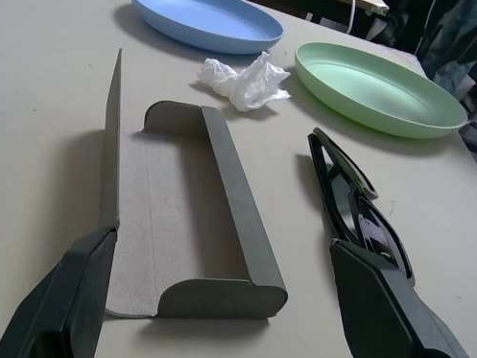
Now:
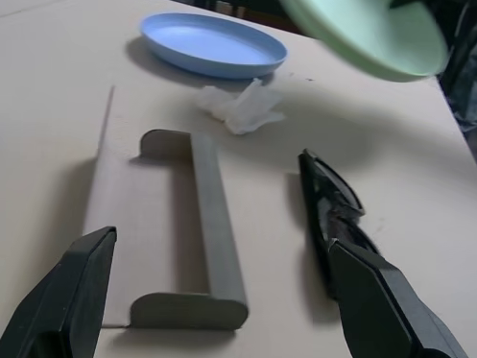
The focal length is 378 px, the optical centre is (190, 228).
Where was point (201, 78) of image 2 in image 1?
[196, 51]
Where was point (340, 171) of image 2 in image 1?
[349, 152]
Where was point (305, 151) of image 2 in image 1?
[315, 131]
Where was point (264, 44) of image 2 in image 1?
[257, 21]
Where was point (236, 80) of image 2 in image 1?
[233, 55]
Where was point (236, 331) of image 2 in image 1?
[270, 319]
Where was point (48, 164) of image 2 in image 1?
[44, 136]
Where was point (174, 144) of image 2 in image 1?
[184, 118]
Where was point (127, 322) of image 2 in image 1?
[154, 312]
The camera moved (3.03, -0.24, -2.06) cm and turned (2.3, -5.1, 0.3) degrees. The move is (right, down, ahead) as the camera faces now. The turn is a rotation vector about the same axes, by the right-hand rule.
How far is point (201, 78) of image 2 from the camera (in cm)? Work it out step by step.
Match in image 1: (196, 51)
Lens distortion: small
Without the rotation = (196, 51) rotated by (-2.3, 5.1, -0.3) degrees = (229, 68)
Shift in x = 229 - 201 = 28 px
Pixels from centre = 229 - 190 = 39 px
Depth = (focal length · move right - pixels from centre · move ahead) / shift = (378 · 3.03 - 39 · (-2.06)) / 28 = (1145.34 - (-80.34)) / 28 = 1225.68 / 28 = 43.8 cm
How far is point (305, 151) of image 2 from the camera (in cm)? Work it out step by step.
Match in image 1: (315, 131)
Lens distortion: small
Without the rotation = (315, 131) rotated by (-2.3, 5.1, -0.3) degrees = (352, 143)
Shift in x = 352 - 305 = 47 px
Pixels from centre = 352 - 190 = 162 px
Depth = (focal length · move right - pixels from centre · move ahead) / shift = (378 · 3.03 - 162 · (-2.06)) / 47 = (1145.34 - (-333.72)) / 47 = 1479.06 / 47 = 31.5 cm
